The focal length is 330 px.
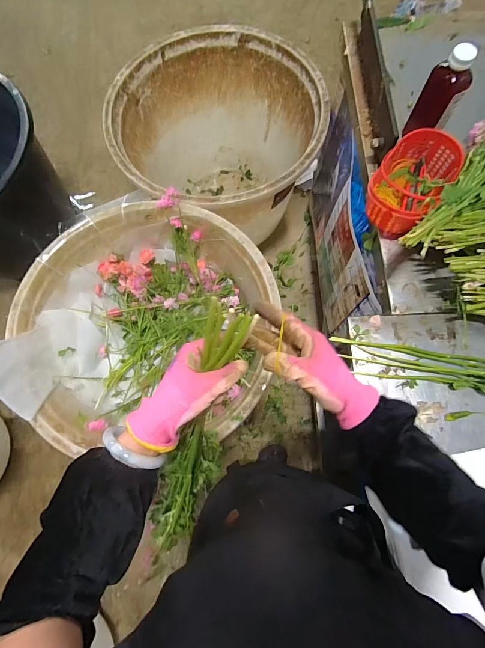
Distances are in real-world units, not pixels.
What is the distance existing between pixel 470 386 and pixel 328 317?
628 mm

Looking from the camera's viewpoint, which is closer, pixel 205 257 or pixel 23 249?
pixel 205 257

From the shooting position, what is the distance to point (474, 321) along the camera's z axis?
0.648 meters

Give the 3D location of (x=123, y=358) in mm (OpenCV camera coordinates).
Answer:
(-405, 117, 1136)

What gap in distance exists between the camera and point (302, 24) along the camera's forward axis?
2.111 metres

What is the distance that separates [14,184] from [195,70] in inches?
34.02

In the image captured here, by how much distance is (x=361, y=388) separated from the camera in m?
0.358

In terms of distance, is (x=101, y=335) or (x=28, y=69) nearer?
(x=101, y=335)

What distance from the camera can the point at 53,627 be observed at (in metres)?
0.270

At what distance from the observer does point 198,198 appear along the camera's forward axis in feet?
3.306

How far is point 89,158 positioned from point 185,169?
0.603 meters

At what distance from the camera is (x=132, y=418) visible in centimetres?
32.7

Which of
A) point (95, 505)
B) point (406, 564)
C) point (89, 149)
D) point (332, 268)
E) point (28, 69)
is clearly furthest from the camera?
point (28, 69)

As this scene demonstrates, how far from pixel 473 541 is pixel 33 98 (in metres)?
2.608

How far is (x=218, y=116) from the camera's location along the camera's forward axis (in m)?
1.531

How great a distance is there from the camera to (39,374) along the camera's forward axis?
0.929m

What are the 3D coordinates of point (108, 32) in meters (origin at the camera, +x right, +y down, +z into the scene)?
(-0.858, -1.864, 2.136)

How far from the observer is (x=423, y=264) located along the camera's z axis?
0.709 m

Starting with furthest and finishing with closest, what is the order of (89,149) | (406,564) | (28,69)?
(28,69) > (89,149) > (406,564)

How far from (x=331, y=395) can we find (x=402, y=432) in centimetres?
7.9

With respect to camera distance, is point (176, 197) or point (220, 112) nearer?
point (176, 197)

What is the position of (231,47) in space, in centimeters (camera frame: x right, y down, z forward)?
(-4.2, -105.2, 127.4)

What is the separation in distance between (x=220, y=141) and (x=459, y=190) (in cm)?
139.2
